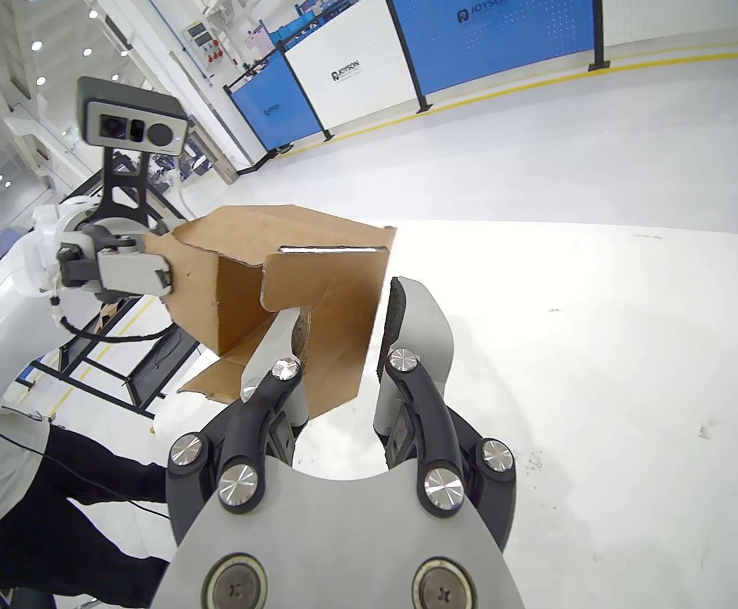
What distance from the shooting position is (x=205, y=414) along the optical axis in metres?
0.486

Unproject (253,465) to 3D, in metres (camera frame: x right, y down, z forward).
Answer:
(-0.022, 0.037, 0.063)

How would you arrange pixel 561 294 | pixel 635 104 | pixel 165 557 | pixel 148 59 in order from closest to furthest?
pixel 561 294
pixel 165 557
pixel 635 104
pixel 148 59

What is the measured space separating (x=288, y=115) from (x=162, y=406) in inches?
153.79

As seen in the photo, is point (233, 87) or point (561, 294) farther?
point (233, 87)

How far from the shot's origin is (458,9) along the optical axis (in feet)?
6.324

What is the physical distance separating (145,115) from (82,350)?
1283mm

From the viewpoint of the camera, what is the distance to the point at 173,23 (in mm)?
3013

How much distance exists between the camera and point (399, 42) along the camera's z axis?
2332mm

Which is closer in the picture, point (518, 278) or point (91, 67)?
point (518, 278)

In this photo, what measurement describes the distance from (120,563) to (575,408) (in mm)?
1033

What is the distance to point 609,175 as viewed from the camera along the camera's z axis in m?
1.184

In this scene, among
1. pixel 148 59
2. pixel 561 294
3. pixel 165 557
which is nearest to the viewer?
pixel 561 294

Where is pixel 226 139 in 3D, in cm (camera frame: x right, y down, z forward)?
(-172.9, -226.7, 383.8)

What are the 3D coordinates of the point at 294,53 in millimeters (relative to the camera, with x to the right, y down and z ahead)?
(-572, -2617, 2804)

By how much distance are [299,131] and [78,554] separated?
4.104 m

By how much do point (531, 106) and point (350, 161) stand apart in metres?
1.587

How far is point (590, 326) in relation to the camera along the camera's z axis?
0.277 metres

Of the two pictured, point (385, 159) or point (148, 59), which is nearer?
point (385, 159)

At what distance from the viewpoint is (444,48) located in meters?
2.188

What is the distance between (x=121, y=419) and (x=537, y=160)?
2970 millimetres

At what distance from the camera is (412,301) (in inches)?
4.27

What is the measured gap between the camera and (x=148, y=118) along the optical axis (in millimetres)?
181
